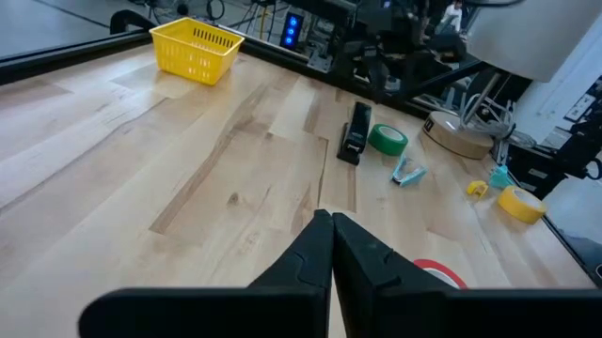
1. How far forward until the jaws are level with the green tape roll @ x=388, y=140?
37.7 cm
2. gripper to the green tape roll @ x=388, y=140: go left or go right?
right
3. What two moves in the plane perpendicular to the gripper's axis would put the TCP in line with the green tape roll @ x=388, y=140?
right by 12.3 cm, down by 6.3 cm
